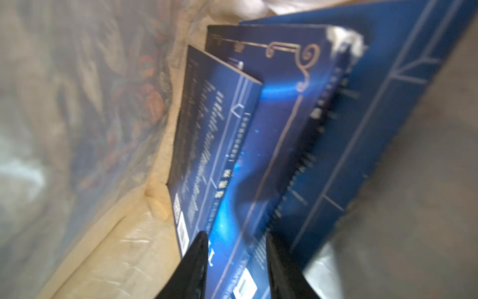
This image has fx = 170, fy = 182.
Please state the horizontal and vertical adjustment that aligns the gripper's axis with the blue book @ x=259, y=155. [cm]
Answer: right by 1.2 cm, up by 4.2 cm
